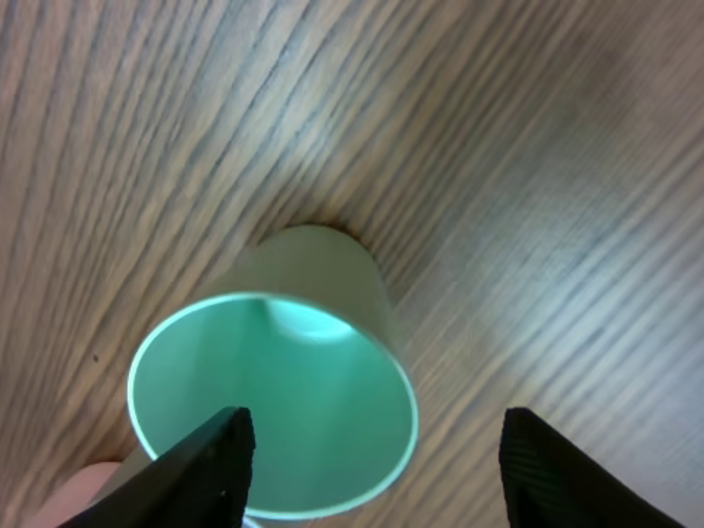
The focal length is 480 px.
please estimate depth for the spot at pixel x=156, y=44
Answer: 17.3 centimeters
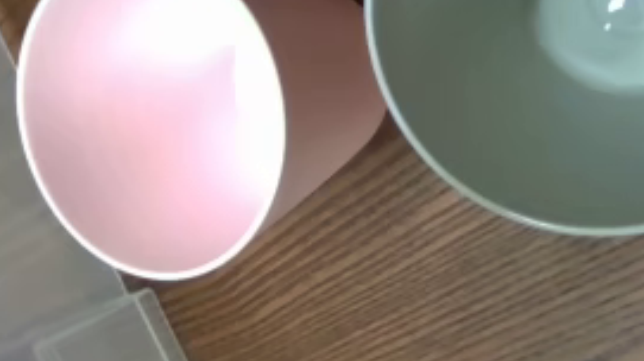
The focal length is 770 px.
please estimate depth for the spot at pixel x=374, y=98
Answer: 21.4 centimeters
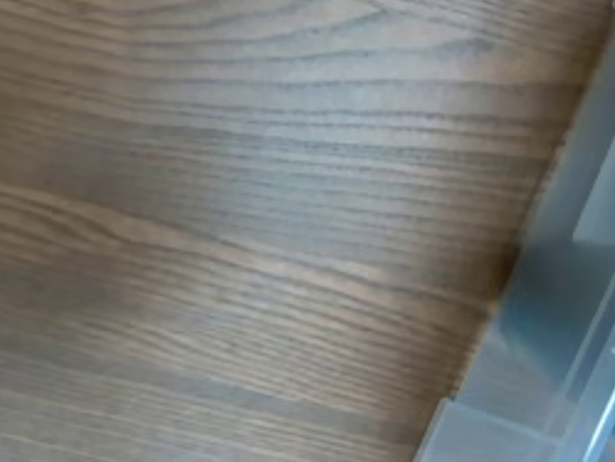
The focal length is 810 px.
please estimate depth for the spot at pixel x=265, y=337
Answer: 39.3 centimeters
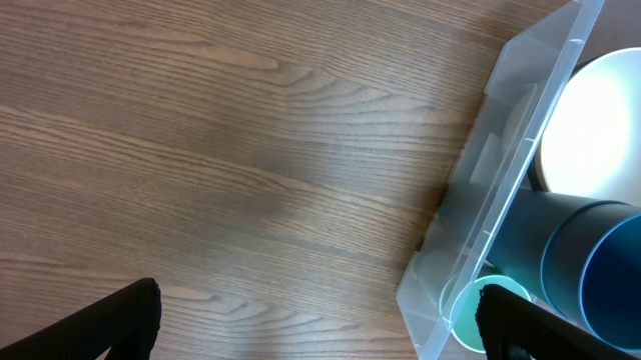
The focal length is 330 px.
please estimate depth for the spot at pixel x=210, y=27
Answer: 35.3 centimeters
